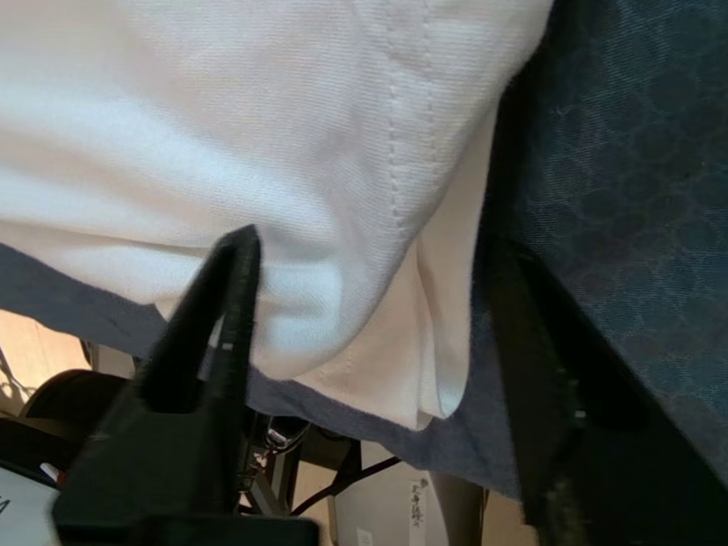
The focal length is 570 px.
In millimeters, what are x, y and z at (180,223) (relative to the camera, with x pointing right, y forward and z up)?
(-42, 126, 11)

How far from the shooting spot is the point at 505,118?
11.1 cm

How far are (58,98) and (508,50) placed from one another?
0.337 feet

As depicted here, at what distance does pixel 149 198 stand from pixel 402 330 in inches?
2.52

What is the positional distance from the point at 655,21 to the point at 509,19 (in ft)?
0.09

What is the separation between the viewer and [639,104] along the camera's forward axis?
0.329 feet

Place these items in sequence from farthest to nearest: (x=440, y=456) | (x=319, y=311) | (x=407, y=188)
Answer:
1. (x=440, y=456)
2. (x=319, y=311)
3. (x=407, y=188)

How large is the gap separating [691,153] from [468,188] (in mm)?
38

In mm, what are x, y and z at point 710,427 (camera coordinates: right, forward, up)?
(71, 122, -32)

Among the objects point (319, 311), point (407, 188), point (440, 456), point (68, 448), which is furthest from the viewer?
point (68, 448)

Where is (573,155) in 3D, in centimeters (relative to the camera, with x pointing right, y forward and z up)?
(3.9, 10.8, 2.2)

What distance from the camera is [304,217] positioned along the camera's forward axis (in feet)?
0.37

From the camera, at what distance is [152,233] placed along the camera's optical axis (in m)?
0.13

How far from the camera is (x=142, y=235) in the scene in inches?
5.22

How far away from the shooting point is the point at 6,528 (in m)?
0.36

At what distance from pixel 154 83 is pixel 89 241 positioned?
0.169 ft

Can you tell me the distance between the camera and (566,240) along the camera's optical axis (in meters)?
0.12

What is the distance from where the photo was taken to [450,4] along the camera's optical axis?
83mm

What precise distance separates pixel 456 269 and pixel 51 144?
0.327 feet

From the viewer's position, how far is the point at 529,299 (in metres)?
0.10

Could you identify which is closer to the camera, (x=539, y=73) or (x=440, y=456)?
(x=539, y=73)

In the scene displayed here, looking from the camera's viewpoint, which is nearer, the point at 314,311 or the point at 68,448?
the point at 314,311

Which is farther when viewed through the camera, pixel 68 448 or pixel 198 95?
pixel 68 448
